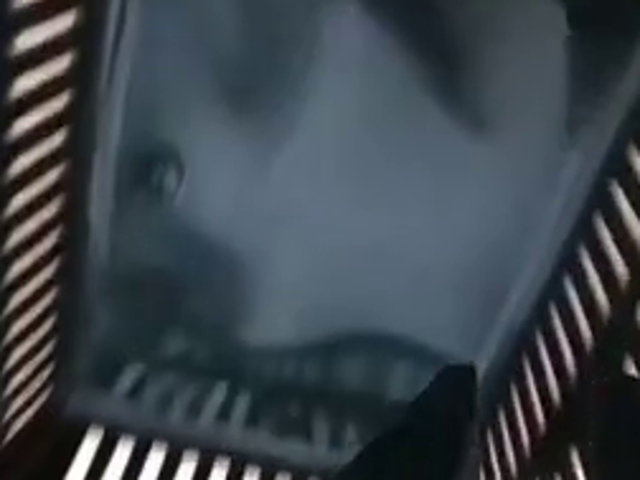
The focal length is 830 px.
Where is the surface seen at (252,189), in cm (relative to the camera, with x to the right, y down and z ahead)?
(-1.1, -0.9, 14.7)

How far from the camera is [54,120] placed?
0.446ft

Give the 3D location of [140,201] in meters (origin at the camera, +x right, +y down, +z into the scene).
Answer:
(-0.030, -0.007, 0.153)

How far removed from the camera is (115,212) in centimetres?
15.5

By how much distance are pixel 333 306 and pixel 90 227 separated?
0.046m

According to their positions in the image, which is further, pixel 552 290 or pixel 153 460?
pixel 153 460

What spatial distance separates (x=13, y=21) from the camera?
0.119 meters

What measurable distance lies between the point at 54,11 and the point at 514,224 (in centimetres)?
7.8

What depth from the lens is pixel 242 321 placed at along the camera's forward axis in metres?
0.164

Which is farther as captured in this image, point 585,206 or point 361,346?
point 361,346

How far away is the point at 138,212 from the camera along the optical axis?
0.506 feet

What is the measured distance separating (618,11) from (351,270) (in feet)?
0.215

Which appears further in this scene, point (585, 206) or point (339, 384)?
point (339, 384)

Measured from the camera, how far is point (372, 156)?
13.9 centimetres

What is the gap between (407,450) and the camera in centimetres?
7.7

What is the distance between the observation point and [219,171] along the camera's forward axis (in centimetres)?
14.7

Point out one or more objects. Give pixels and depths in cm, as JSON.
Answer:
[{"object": "black basket", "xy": [344, 173], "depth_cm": 14.2}]

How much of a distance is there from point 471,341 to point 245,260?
45 millimetres
